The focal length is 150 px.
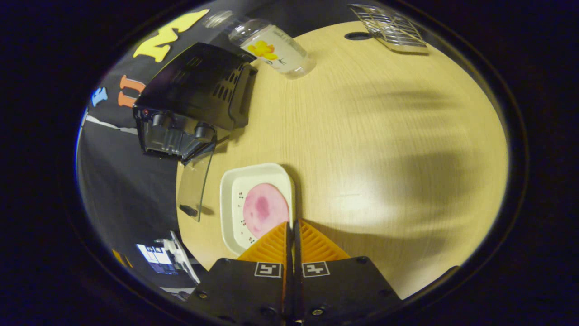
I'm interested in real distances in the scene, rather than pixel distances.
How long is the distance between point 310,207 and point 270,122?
5.57 inches

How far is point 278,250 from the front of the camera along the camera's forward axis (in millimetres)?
91

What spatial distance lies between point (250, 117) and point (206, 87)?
3.95 inches

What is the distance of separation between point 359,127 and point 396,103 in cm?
5.1

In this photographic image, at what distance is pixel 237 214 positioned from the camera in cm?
19.6

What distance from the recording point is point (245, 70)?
23.2 cm

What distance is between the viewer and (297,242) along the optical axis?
0.330ft

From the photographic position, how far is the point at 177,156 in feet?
1.20

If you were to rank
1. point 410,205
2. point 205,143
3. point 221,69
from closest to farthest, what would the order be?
point 410,205
point 221,69
point 205,143

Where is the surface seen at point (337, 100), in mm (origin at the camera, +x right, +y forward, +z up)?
(52, 138, 83)

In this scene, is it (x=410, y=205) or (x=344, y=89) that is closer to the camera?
(x=410, y=205)

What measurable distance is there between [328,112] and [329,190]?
3.69 inches

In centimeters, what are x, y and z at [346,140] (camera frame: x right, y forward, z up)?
(5.3, 12.8, 2.8)

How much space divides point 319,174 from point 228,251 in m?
0.27

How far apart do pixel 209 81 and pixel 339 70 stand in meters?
0.20

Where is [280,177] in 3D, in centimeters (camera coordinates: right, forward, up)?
(-1.1, 16.2, -1.4)

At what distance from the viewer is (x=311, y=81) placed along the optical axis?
0.532ft

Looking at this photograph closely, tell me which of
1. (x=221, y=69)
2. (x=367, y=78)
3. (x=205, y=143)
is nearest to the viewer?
(x=367, y=78)

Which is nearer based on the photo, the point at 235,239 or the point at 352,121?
the point at 352,121

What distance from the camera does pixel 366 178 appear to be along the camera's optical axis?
112mm

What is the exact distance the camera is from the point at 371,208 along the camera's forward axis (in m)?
0.10

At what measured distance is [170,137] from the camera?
33.8 centimetres

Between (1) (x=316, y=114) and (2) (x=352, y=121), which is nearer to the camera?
(2) (x=352, y=121)
